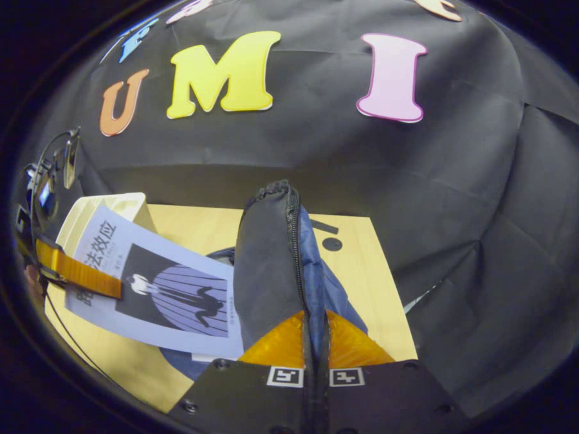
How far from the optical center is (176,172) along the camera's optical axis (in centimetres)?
66.4

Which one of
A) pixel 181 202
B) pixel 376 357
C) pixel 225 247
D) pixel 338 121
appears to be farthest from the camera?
pixel 181 202

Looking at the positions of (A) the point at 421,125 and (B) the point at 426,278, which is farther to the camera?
(B) the point at 426,278

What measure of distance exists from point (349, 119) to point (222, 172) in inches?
16.21

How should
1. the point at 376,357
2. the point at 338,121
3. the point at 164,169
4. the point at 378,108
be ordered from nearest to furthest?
the point at 376,357 < the point at 378,108 < the point at 338,121 < the point at 164,169

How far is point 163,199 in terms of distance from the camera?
29.91 inches

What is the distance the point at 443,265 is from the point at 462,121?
0.59 m

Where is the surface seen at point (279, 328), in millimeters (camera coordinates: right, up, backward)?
(-7, -72, -107)

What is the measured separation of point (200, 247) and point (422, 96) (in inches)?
30.09

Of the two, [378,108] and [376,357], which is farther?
[378,108]

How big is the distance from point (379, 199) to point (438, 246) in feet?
0.95

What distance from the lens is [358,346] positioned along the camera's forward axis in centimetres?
8.3

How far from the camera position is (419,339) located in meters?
0.74

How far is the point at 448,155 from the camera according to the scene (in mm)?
455

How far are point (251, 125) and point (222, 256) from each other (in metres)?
0.41

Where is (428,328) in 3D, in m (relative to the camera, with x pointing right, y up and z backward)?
(0.642, -0.579, -0.703)

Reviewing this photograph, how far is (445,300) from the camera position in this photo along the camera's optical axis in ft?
2.11

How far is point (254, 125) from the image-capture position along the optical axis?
1.774 feet

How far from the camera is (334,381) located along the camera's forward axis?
53mm

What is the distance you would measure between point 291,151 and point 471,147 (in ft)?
1.73

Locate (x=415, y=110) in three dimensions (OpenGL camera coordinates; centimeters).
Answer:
(30.0, 31.6, -40.1)

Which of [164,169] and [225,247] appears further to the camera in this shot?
[164,169]

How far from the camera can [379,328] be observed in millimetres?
351
